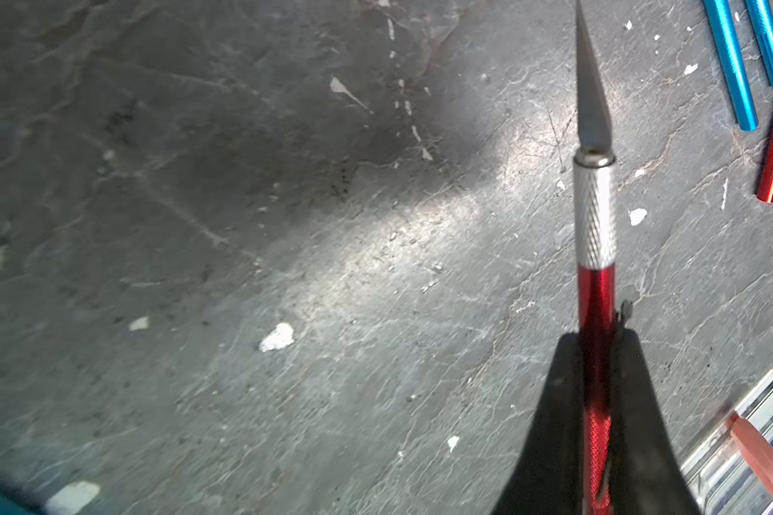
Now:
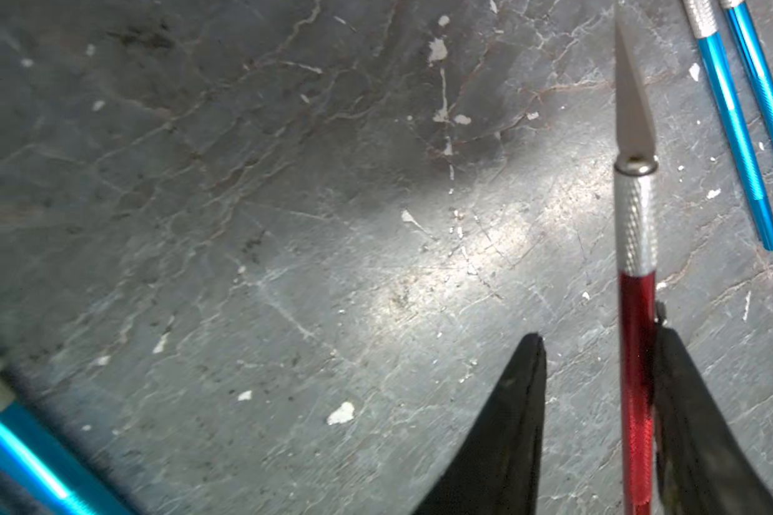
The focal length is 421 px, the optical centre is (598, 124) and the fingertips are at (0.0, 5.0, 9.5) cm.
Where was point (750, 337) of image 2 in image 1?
[727, 227]
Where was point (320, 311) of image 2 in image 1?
[233, 210]
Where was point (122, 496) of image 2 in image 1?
out of view
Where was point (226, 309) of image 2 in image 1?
[92, 211]
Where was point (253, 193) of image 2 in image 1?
[110, 47]
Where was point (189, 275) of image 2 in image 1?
[25, 163]
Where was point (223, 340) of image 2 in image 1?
[95, 252]
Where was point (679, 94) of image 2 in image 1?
out of view
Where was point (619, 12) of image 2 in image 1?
out of view
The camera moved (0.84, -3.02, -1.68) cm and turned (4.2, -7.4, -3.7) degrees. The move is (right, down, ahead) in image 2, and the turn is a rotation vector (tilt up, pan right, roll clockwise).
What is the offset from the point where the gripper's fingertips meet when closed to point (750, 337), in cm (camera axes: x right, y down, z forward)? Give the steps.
Same point in image 1: (727, 227)
Lens distortion: small, but non-square pixels can throw off triangulation
Estimated depth ~ 19.2 cm
Right of the camera ~ 6.9 cm
Down from the camera ~ 9.1 cm
From the fingertips = (right, down, depth) - fingertips = (6.9, 9.1, 19.2) - (0.0, 5.0, 9.5) = (6.9, 4.1, 9.7) cm
Between the fingers? no
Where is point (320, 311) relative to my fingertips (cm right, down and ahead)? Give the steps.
Same point in image 1: (233, 210)
Lens distortion: small
Without the rotation = (233, 210) rotated by (-4.2, 7.4, 3.7) degrees = (310, 212)
Shift in y = 212 - 311 = -99 px
Pixels from centre = 212 - 124 = 88 px
Depth = (focal length * move down - pixels from centre * move ahead) / shift = (421 * (-3.02) - 88 * (-1.68)) / (-99) = (-1271.42 - (-147.84)) / (-99) = -1123.58 / (-99) = 11.3 cm
Right of the camera ~ -7.5 cm
Down from the camera ~ 4.7 cm
From the fingertips = (right, down, depth) - fingertips = (-7.5, 4.7, 11.3) - (0.0, 5.0, 9.5) = (-7.5, -0.3, 1.8) cm
Between the fingers? no
